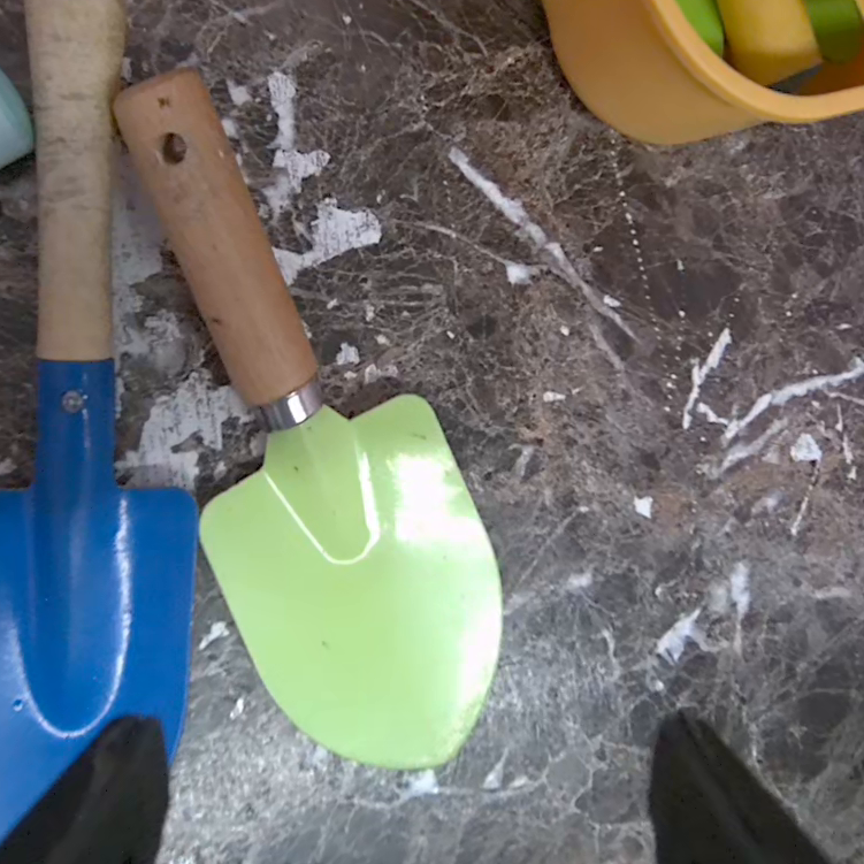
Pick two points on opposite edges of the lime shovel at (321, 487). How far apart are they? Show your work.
Actual span ≈ 19.0 cm
Endpoints: (145, 83), (442, 763)
Span in the image = √((442 − 145)² + (763 − 83)²) = 742 px
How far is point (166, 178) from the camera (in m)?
0.18
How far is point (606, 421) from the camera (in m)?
0.26
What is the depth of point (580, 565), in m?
0.25
